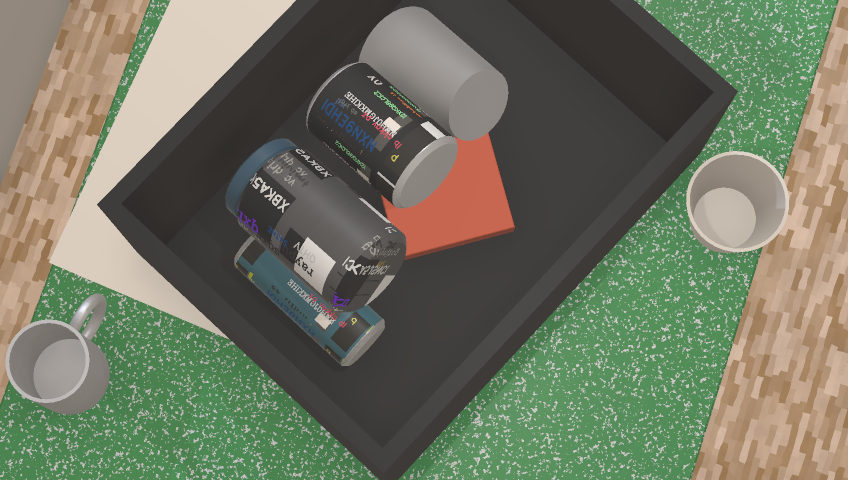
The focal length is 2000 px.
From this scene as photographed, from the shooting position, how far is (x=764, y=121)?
1.767 m

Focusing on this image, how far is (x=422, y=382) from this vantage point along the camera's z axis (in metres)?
1.724

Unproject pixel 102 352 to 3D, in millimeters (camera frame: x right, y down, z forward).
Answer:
(-277, 97, 1728)

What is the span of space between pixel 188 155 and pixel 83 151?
111.6cm

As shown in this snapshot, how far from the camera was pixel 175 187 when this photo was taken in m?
1.627

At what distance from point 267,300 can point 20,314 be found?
0.977 meters

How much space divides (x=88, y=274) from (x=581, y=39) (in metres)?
0.472

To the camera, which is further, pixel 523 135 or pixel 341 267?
pixel 523 135

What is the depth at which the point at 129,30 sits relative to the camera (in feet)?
8.852

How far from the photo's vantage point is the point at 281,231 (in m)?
1.623

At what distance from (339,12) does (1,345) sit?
3.757ft

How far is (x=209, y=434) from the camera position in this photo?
1.720 metres

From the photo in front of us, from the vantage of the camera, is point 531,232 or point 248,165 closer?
point 248,165

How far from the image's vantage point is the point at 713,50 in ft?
5.836

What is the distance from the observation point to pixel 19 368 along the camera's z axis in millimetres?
1667

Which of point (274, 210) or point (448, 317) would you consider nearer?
point (274, 210)

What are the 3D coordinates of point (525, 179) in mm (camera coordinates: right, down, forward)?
(89, -53, 1755)

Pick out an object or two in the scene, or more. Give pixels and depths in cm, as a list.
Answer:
- cup (736, 202): 175.0 cm
- jar (316, 225): 161.0 cm
